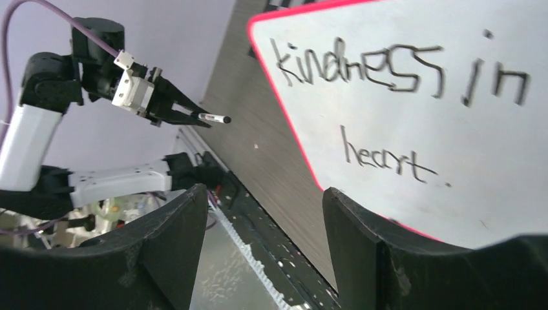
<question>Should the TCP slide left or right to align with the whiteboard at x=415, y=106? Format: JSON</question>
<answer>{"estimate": "right"}</answer>
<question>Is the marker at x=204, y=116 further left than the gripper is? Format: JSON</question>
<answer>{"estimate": true}</answer>
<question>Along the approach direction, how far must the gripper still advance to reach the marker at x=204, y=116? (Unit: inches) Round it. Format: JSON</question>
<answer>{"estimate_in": 11}</answer>
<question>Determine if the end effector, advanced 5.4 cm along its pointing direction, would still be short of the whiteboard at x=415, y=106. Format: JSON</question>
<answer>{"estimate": true}</answer>
